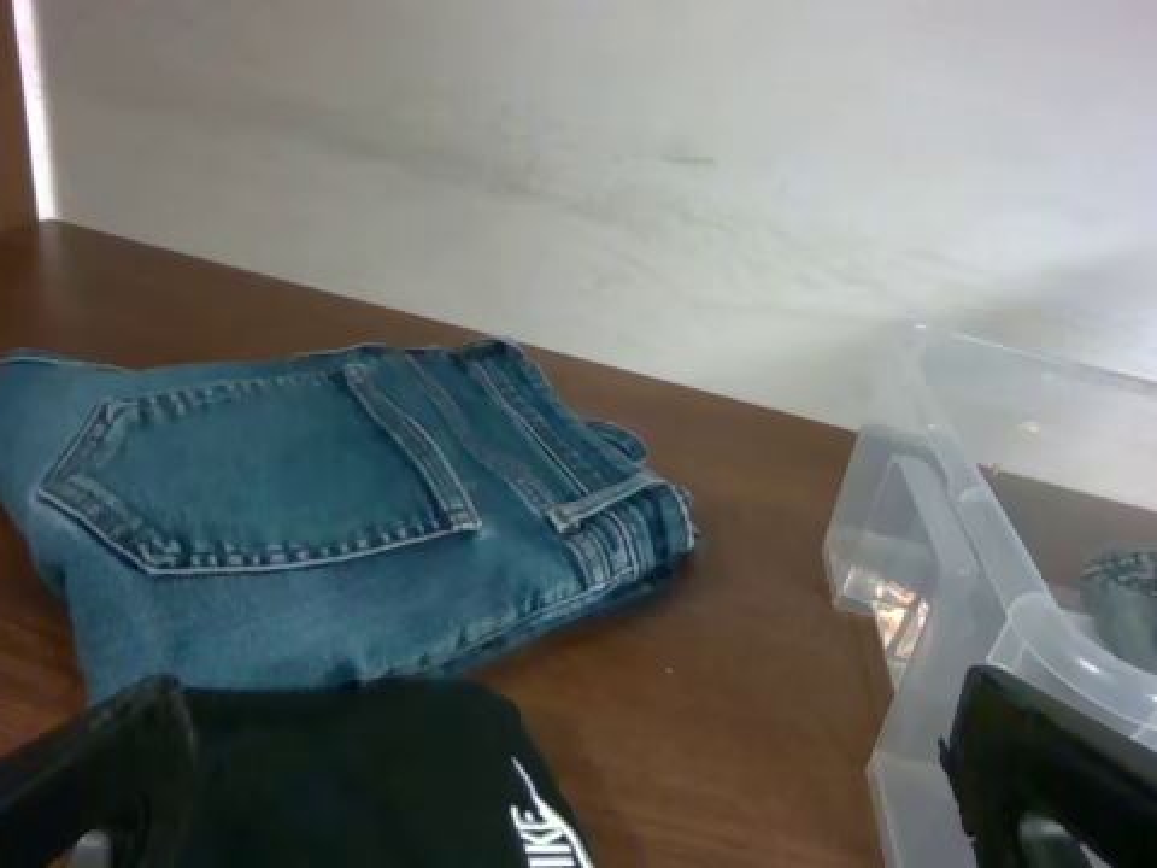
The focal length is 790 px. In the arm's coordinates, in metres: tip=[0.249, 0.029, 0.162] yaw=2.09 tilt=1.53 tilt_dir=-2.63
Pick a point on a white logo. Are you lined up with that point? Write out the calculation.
White logo: at (555, 830)
Where the gripper would land if lowered vertically: below the picture
Gap right in the picture ≈ 0.023 m
Gap up in the picture ≈ 0.083 m
Picture right, in the arm's axes = (cos(yaw), sin(yaw)) = (cos(2.09), sin(2.09)) = (-0.496, 0.868)
Picture up, in the arm's axes = (-sin(yaw), cos(yaw)) = (-0.868, -0.496)
Move = gap right × picture right + gap up × picture up = 0.023 × (-0.496, 0.868) + 0.083 × (-0.868, -0.496) = (-0.083, -0.021) m
Target = tip + move = (0.249, 0.029) + (-0.083, -0.021) = (0.166, 0.008) m
Distance to move = √((-0.083)² + (-0.021)²) = 0.086 m
Lined up (within 0.02 m)? 0.086 ≥ 0.02, so no
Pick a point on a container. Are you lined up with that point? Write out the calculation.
Container: at (1037, 461)
Where the gripper would land if lowered vertically: below the picture
Gap right in the picture ≈ 0.278 m
Gap up in the picture ≈ 0.304 m
Picture right, in the arm's axes = (cos(yaw), sin(yaw)) = (cos(2.09), sin(2.09)) = (-0.496, 0.868)
Picture up, in the arm's axes = (-sin(yaw), cos(yaw)) = (-0.868, -0.496)
Move = gap right × picture right + gap up × picture up = 0.278 × (-0.496, 0.868) + 0.304 × (-0.868, -0.496) = (-0.402, 0.091) m
Target = tip + move = (0.249, 0.029) + (-0.402, 0.091) = (-0.153, 0.120) m
Distance to move = √((-0.402)² + 0.091²) = 0.412 m
Lined up (within 0.02 m)? 0.412 ≥ 0.02, so no
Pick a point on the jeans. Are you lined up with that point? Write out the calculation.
Jeans: at (324, 519)
Where the gripper would land if lowered vertically: below the picture
Gap right in the picture ≈ -0.078 m
Gap up in the picture ≈ 0.190 m
Picture right, in the arm's axes = (cos(yaw), sin(yaw)) = (cos(2.09), sin(2.09)) = (-0.496, 0.868)
Picture up, in the arm's axes = (-sin(yaw), cos(yaw)) = (-0.868, -0.496)
Move = gap right × picture right + gap up × picture up = -0.078 × (-0.496, 0.868) + 0.190 × (-0.868, -0.496) = (-0.126, -0.162) m
Target = tip + move = (0.249, 0.029) + (-0.126, -0.162) = (0.123, -0.133) m
Distance to move = √((-0.126)² + (-0.162)²) = 0.205 m
Lined up (within 0.02 m)? 0.205 ≥ 0.02, so no
